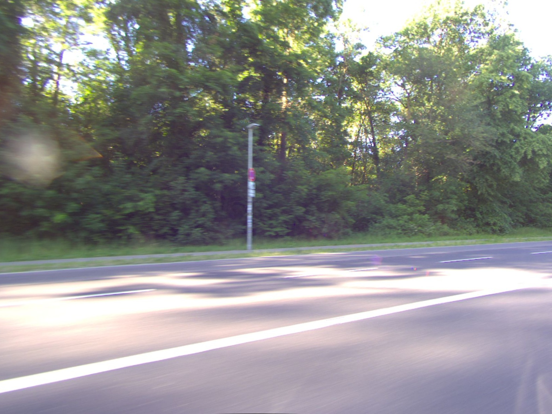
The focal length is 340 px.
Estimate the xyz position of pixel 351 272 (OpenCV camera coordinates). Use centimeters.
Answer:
(183, 154, 837)

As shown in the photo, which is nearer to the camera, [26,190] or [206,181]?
[26,190]

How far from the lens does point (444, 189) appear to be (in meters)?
26.9

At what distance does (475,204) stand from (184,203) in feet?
79.7

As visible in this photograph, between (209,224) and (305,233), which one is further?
(305,233)

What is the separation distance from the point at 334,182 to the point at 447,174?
11.0 m

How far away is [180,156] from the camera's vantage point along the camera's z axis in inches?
638

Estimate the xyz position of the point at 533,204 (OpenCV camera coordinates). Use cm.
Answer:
(2460, -24, 3382)

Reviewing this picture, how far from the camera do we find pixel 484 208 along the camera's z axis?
94.6 ft

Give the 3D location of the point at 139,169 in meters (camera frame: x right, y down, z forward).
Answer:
(-6.30, -1.66, 15.39)

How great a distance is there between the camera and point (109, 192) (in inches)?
597

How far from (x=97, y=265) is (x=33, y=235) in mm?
6554

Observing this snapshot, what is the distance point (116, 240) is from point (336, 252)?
9.24 meters

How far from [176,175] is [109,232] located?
3.72 meters

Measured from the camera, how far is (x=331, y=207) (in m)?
20.5

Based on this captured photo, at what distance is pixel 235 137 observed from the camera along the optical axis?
1581 cm

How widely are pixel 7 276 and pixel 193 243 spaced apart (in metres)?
8.77

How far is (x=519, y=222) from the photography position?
3427cm

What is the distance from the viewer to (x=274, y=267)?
875cm

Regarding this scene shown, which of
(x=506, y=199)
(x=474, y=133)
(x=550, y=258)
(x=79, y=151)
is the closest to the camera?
(x=550, y=258)

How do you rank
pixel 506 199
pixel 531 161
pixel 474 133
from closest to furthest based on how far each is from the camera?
pixel 474 133
pixel 531 161
pixel 506 199

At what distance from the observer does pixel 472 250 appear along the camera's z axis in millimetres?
13555
